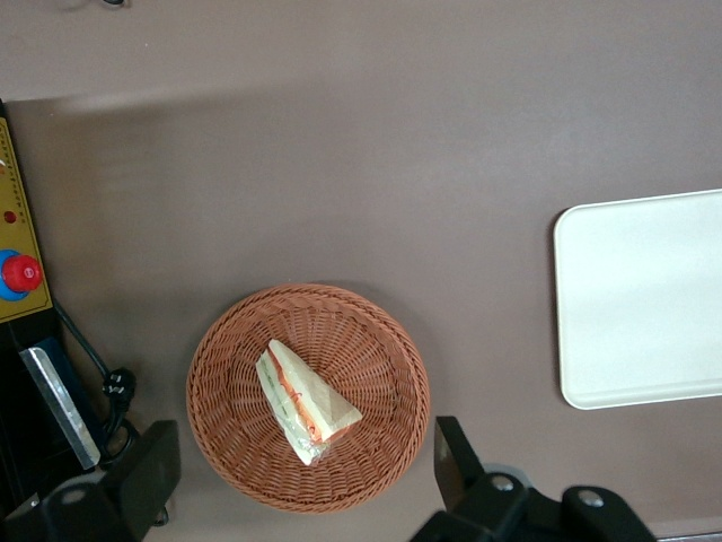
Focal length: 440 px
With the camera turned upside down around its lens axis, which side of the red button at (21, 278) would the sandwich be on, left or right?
left
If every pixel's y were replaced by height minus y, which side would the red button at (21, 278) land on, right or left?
left
